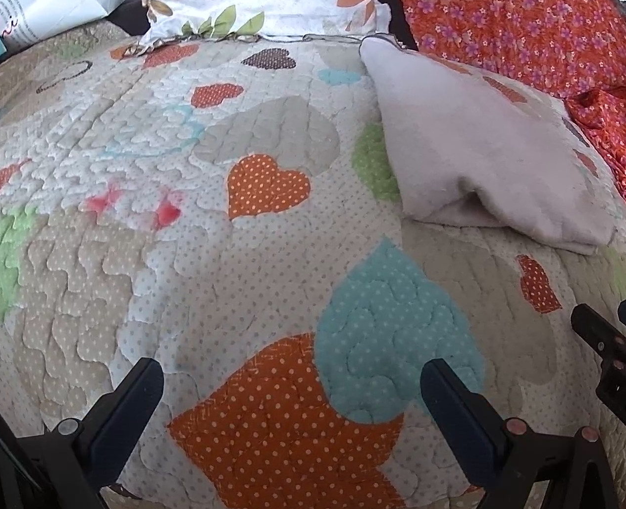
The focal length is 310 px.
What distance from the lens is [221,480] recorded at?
0.093 metres

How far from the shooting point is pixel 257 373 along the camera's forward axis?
118 millimetres

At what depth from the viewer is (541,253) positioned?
0.596 feet

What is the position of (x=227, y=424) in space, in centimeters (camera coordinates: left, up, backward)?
(3.4, -6.9, -10.6)

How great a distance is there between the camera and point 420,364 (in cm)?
12.5

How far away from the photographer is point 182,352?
118 millimetres

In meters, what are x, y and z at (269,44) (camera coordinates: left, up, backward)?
(0.058, 0.311, -0.369)

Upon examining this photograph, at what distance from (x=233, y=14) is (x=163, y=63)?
5.45 inches

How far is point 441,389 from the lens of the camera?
0.295 feet

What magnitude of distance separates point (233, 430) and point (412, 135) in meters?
0.188

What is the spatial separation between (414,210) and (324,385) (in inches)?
4.26

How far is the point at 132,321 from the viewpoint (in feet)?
0.398

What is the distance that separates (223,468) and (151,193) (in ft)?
0.537

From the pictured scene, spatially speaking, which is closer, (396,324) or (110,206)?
(396,324)

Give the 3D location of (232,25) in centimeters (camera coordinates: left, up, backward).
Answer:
(11.7, 35.9, -36.3)

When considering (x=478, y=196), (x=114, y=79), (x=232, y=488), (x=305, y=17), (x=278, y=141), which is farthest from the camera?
(x=305, y=17)

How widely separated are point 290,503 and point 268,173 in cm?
18.5

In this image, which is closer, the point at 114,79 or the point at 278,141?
the point at 278,141

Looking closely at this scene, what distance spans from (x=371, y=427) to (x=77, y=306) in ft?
0.500

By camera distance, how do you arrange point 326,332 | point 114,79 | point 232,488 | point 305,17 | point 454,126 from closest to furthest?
point 232,488
point 326,332
point 454,126
point 114,79
point 305,17

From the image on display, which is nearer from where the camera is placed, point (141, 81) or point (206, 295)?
point (206, 295)

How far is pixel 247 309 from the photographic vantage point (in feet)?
0.441

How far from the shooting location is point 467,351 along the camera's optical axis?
0.129 metres
